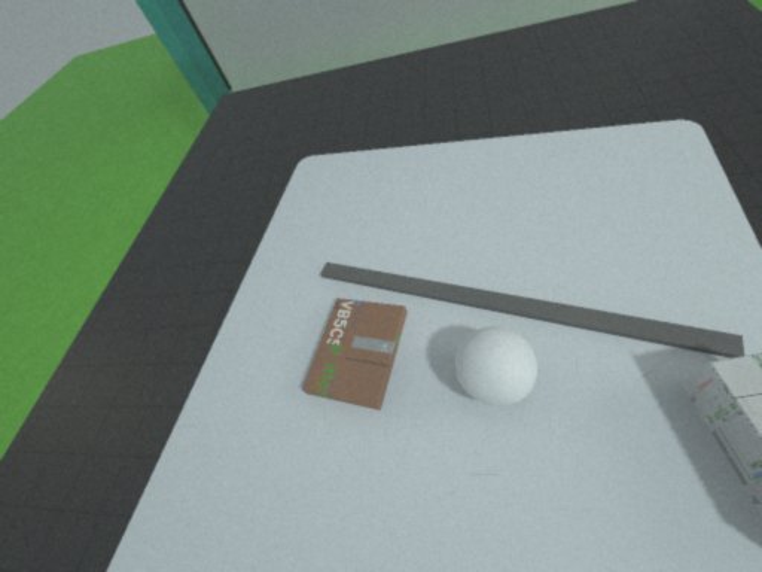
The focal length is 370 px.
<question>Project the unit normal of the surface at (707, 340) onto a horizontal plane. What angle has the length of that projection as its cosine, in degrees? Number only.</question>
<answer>89</answer>
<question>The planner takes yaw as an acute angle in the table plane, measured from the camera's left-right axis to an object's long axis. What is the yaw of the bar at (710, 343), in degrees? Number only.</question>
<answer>22</answer>
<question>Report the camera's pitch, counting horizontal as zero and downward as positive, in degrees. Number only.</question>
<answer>52</answer>
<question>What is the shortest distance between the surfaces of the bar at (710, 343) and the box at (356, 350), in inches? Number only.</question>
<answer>0.6</answer>
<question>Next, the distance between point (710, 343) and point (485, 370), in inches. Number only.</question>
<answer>5.0</answer>
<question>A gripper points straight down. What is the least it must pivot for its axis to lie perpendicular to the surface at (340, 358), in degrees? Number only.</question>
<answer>0</answer>
